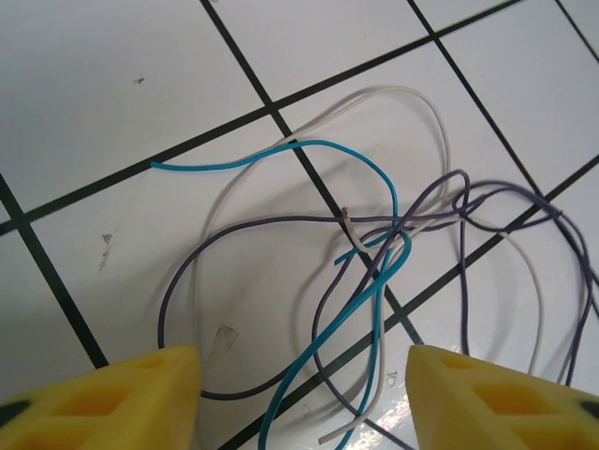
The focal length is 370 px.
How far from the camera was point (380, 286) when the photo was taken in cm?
14.5

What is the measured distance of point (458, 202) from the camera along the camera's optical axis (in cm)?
16.9

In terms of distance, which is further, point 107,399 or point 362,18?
point 362,18

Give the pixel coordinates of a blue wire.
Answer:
[323, 143]

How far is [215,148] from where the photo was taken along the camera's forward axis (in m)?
0.14

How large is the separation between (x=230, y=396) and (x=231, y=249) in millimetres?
51

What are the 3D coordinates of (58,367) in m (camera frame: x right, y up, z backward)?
(-0.075, -0.044, -0.115)

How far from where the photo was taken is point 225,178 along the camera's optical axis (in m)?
0.14

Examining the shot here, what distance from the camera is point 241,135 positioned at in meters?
0.15

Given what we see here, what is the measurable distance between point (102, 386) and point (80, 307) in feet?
0.19

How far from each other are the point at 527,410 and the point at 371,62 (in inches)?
6.04

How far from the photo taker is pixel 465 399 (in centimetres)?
6.5

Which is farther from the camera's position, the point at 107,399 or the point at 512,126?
the point at 512,126

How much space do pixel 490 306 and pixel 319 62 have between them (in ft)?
0.43

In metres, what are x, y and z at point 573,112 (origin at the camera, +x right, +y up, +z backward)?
(0.153, 0.063, -0.203)

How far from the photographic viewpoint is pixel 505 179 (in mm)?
180

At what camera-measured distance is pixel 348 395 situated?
0.14 m

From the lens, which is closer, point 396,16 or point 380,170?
point 380,170

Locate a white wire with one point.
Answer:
(393,90)
